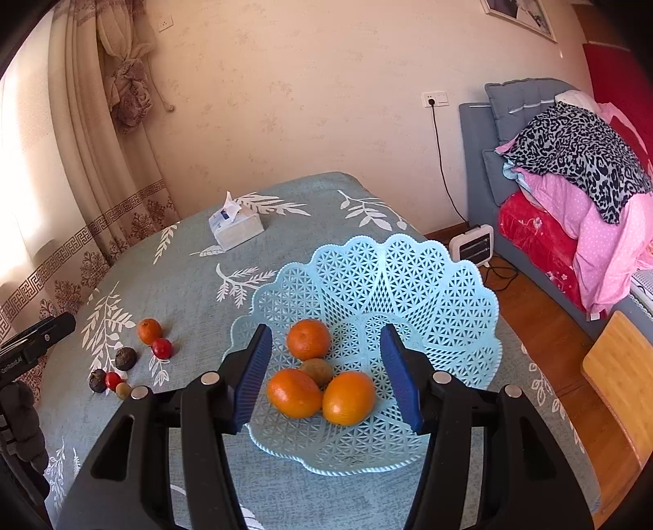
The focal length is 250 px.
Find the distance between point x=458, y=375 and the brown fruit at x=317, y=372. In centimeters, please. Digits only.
10.8
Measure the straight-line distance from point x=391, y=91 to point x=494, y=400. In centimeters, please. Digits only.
141.1
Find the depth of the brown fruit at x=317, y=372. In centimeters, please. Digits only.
18.9
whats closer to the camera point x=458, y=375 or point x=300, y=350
point x=458, y=375
